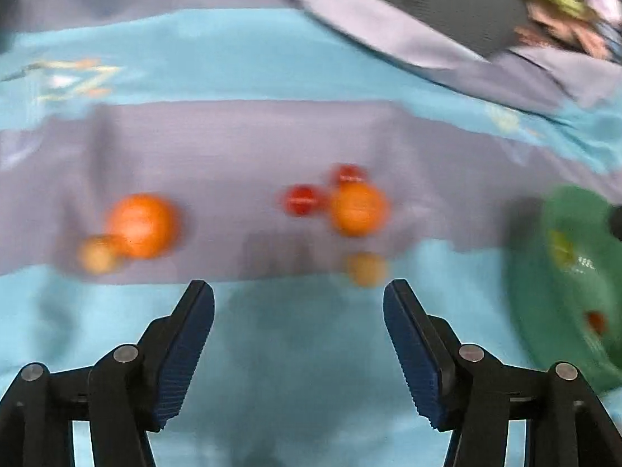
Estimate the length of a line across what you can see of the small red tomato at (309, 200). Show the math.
Actual size: about 3.4 cm
Opposite edges: (283, 200), (325, 200)
Size in the image = 325 - 283 = 42 px
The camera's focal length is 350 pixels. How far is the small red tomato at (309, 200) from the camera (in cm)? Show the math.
Depth = focal length * actual size / size in the image = 350 * 3.4 / 42 = 28.3 cm
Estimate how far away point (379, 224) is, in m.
0.264
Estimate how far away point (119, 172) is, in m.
0.260
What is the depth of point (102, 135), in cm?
26.0
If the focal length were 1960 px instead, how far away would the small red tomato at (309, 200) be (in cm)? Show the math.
Depth = focal length * actual size / size in the image = 1960 * 3.4 / 42 = 158.7 cm
